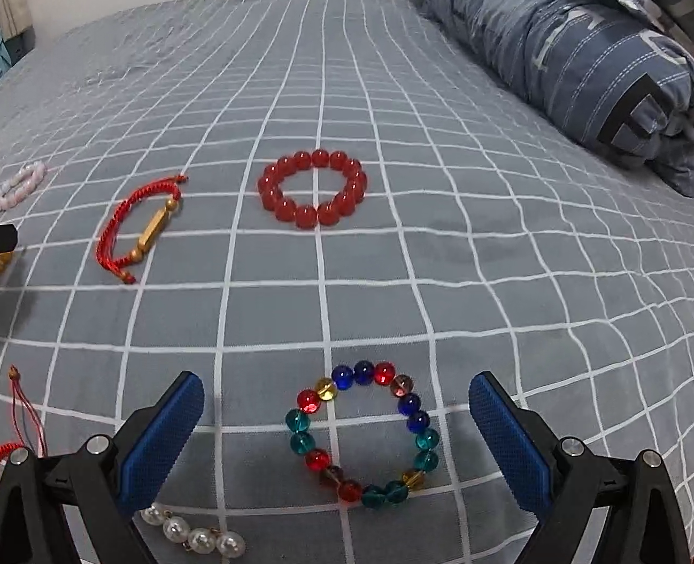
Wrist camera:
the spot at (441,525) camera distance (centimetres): 10.6
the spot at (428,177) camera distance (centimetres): 23.3
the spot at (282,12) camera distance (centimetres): 61.0
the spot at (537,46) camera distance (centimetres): 34.6
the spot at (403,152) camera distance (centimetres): 25.3
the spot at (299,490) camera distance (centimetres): 11.2
